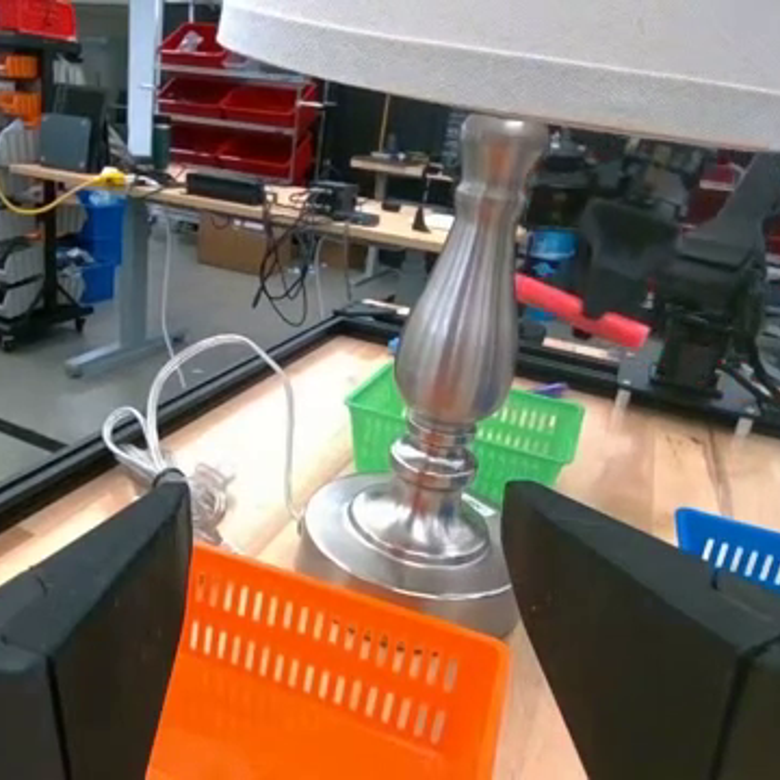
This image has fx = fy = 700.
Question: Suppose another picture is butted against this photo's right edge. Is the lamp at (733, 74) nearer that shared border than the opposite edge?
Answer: Yes.

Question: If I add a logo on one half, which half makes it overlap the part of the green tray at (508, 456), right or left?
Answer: Right.

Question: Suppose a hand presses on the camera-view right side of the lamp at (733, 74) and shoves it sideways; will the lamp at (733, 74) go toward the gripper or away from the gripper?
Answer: Toward the gripper.

